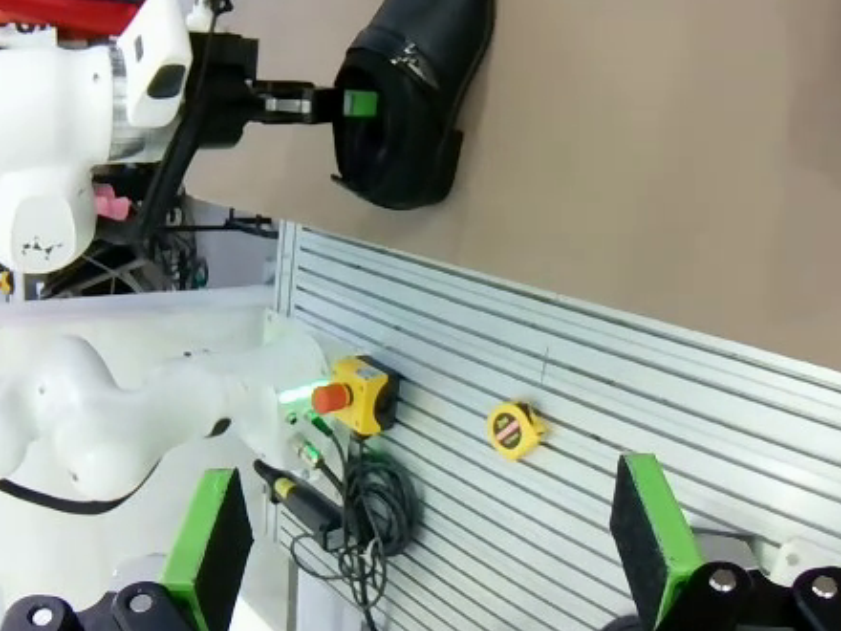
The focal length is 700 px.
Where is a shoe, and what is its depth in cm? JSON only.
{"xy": [421, 52], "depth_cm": 52.9}
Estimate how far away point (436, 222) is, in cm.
62.0
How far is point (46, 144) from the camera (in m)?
0.411
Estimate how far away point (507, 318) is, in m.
0.747
